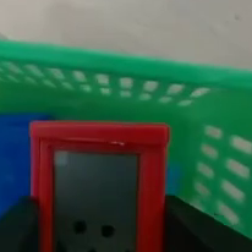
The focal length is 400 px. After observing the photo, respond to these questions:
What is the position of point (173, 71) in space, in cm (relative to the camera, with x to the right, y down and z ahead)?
(1.2, -1.4, 11.0)

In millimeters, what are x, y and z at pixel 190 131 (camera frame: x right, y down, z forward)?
(24, 2, 162)

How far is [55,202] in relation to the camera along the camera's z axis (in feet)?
0.31

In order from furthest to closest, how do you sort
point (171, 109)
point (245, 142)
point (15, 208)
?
point (171, 109) → point (245, 142) → point (15, 208)

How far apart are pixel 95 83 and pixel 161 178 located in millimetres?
72

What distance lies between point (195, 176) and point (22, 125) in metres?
0.07

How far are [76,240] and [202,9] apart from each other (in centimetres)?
10.9

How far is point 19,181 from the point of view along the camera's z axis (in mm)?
136

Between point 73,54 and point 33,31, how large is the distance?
0.06 meters

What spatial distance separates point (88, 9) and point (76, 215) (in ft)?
0.32

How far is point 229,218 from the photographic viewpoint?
13.0cm

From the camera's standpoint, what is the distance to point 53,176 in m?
0.10

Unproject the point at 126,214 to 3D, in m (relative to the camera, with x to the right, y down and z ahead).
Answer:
(0.000, 0.022, 0.096)

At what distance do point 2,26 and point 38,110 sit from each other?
0.129ft

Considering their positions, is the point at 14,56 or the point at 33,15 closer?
the point at 14,56

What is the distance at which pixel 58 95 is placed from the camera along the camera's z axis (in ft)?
0.53

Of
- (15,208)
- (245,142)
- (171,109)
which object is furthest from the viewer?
(171,109)

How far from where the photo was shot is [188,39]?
166 millimetres

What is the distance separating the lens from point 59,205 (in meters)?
0.10

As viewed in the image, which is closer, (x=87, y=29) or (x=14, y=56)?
(x=14, y=56)

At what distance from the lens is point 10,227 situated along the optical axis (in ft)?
0.26

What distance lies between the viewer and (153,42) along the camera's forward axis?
6.53 inches

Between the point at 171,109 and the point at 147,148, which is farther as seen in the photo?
the point at 171,109
